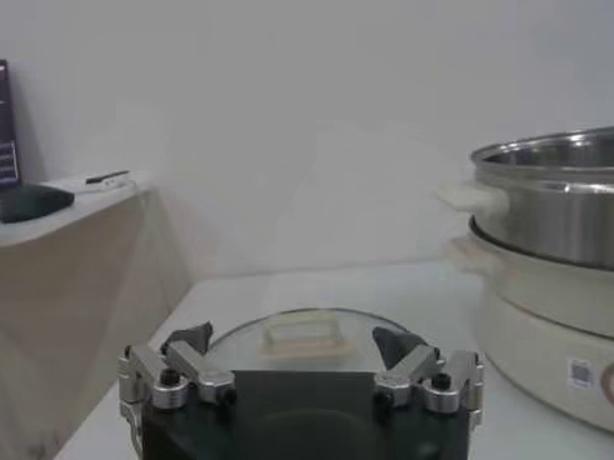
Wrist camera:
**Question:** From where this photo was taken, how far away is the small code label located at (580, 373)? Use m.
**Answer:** Roughly 0.345 meters from the viewpoint.

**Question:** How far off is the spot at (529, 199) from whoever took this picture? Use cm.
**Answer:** The spot at (529, 199) sits about 33.8 centimeters away.

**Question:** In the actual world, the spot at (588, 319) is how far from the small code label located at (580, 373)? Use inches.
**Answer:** About 2.0 inches, straight-line.

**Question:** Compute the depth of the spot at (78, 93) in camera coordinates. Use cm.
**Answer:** That's 72.5 centimeters.

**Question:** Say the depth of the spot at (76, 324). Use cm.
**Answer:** It's roughly 85.0 centimeters from the lens.

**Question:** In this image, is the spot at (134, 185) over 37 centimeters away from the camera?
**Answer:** yes

